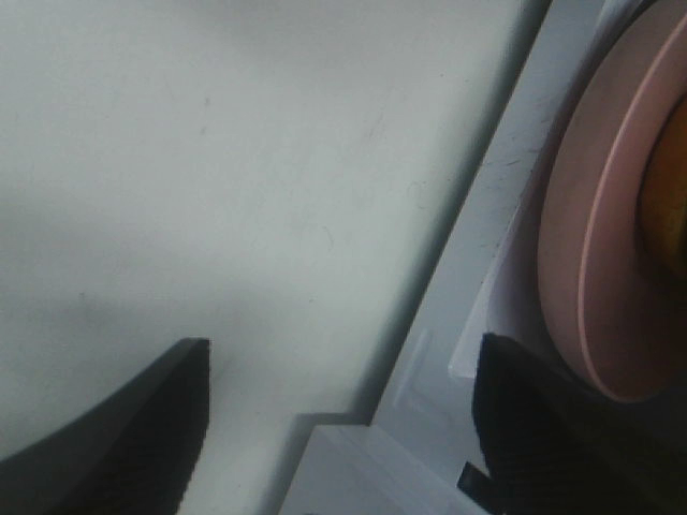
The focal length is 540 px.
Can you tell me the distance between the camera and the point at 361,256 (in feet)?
0.82

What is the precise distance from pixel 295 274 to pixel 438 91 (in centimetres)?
10.7

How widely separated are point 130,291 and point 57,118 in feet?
0.20

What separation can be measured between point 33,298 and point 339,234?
12.0 centimetres

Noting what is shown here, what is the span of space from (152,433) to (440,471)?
15.1cm

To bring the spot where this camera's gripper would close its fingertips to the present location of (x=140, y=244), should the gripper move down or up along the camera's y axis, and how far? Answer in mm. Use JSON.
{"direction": "up", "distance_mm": 29}

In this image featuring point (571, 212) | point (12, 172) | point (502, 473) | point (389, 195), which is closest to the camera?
point (502, 473)

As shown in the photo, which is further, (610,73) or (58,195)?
(610,73)

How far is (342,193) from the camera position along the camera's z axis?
0.768 feet

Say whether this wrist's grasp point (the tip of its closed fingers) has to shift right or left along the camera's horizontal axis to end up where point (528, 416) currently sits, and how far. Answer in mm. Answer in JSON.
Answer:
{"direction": "right", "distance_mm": 32}

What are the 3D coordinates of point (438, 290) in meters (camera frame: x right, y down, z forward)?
(0.042, 0.024, 0.240)

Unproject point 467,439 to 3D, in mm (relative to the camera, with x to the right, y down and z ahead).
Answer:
(47, 77, 204)

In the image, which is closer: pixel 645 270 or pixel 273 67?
pixel 273 67

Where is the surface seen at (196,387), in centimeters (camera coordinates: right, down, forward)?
(-2.9, 3.0, 10.8)

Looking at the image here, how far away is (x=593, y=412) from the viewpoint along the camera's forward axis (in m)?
0.09

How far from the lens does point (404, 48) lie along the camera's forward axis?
0.23m

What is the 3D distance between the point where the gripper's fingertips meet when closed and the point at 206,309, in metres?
0.11

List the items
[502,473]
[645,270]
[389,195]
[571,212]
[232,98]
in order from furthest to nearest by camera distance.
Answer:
[645,270], [389,195], [571,212], [232,98], [502,473]

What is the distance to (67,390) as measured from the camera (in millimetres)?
188

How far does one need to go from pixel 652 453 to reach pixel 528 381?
24 millimetres

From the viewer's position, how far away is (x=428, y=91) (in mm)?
246

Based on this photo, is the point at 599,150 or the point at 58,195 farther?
the point at 599,150

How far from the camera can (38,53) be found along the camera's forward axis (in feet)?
0.51

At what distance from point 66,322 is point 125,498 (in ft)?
0.40

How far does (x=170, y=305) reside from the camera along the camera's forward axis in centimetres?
20.1

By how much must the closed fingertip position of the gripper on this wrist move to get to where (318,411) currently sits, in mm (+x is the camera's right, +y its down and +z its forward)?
(-13, 54, 142)

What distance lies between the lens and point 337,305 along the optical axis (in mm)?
251
